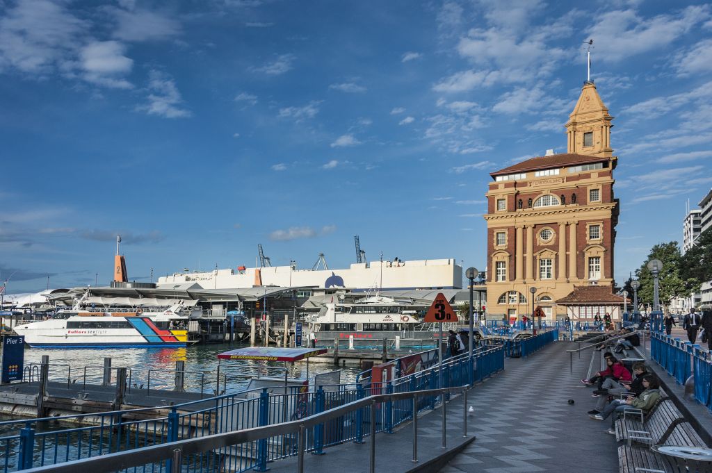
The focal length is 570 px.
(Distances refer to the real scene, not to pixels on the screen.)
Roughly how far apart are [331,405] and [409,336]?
4200 cm

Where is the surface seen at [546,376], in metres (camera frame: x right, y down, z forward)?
(7.77, 5.69, 23.02)

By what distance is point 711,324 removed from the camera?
23.3 m

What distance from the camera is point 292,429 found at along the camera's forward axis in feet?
20.7

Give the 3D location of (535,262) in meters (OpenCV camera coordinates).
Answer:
(24.83, 3.55, 78.12)

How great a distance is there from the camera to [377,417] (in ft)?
37.9

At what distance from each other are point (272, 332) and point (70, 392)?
174ft

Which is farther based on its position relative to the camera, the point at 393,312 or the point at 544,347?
the point at 393,312

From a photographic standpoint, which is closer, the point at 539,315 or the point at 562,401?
the point at 562,401

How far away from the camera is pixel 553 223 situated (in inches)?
3029

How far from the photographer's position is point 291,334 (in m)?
74.1

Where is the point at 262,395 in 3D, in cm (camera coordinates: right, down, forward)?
(-194, 330, 1172)

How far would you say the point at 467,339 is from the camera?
1052 inches

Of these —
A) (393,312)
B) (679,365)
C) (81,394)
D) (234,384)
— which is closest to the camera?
(679,365)

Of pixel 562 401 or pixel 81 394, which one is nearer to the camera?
pixel 562 401

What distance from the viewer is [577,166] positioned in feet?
250

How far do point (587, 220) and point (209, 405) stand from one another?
212ft

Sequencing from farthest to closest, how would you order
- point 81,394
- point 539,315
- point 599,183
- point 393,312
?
1. point 599,183
2. point 393,312
3. point 539,315
4. point 81,394

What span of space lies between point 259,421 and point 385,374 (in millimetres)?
5405

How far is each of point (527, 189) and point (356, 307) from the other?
32.8m

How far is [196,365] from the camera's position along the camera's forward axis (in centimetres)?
4866

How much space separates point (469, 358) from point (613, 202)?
208 ft

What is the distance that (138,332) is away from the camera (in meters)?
63.4
